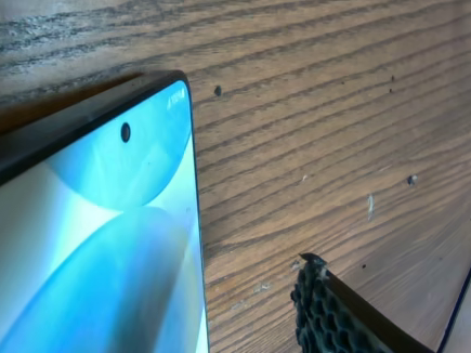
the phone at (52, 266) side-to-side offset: Left 2 centimeters.
